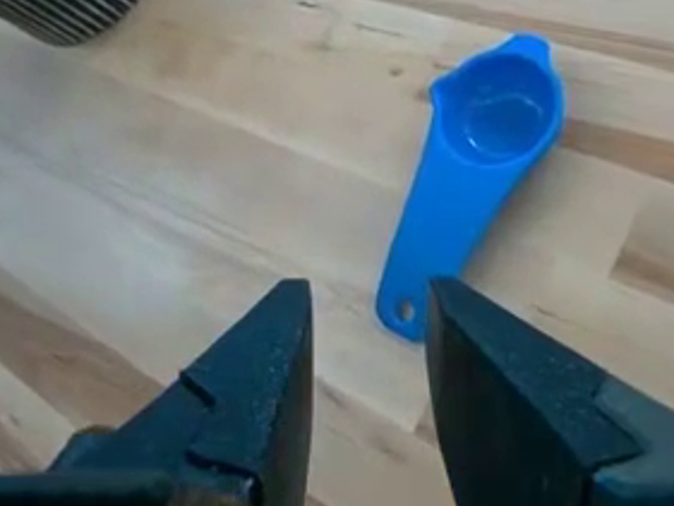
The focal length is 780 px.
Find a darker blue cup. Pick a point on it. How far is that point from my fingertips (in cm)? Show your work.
Where the fingertips would meet: at (377, 310), depth: about 10.9 cm
Darker blue cup: at (483, 137), depth: about 33.3 cm
Forward = object depth - fingertip depth = 33.3 - 10.9 = 22.4 cm
Right of the fingertips: about 6.7 cm
Down from the fingertips: about -3.6 cm
Total distance = sqrt(forward^2 + right^2 + down^2) = sqrt(22.4^2 + 6.7^2 + (-3.6)^2) = 23.7 cm
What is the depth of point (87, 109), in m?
0.483
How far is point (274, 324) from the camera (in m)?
0.089
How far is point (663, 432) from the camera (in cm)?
6.4
